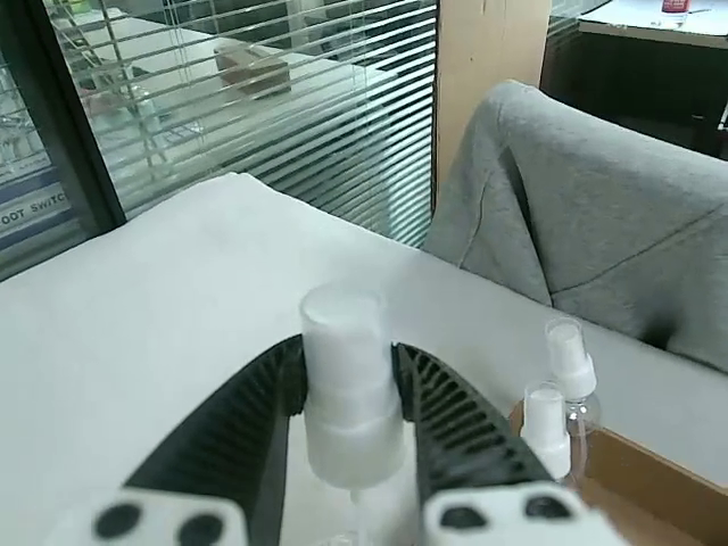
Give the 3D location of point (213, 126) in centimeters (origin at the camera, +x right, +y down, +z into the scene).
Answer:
(-23.6, -21.5, 75.5)

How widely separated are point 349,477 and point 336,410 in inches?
0.86

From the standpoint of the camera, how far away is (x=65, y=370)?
440 millimetres

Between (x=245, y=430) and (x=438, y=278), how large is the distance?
43.2 cm

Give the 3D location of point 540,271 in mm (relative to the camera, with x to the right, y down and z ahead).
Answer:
(144, -2, 442)

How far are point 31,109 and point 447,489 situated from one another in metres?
0.608

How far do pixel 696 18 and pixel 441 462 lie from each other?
173.1cm

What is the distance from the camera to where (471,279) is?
1.684 feet

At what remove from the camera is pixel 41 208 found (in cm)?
57.4

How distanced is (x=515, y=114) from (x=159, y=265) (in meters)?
0.397

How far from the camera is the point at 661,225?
33.3cm

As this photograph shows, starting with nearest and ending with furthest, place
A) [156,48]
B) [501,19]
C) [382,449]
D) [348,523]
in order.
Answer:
[382,449], [348,523], [156,48], [501,19]

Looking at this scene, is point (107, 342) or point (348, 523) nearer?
point (348, 523)

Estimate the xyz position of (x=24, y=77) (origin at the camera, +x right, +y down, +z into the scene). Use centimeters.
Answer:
(-34.8, -19.5, 50.9)

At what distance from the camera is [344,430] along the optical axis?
0.130 m

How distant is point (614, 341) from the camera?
0.450 m

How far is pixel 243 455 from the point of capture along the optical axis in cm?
8.9

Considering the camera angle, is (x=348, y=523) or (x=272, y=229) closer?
(x=348, y=523)

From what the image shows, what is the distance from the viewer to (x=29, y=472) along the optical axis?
368 mm

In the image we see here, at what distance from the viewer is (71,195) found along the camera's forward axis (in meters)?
0.593

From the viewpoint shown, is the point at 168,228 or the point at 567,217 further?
the point at 168,228

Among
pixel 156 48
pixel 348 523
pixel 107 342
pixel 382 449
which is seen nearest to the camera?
pixel 382 449

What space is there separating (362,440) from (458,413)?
0.042 metres
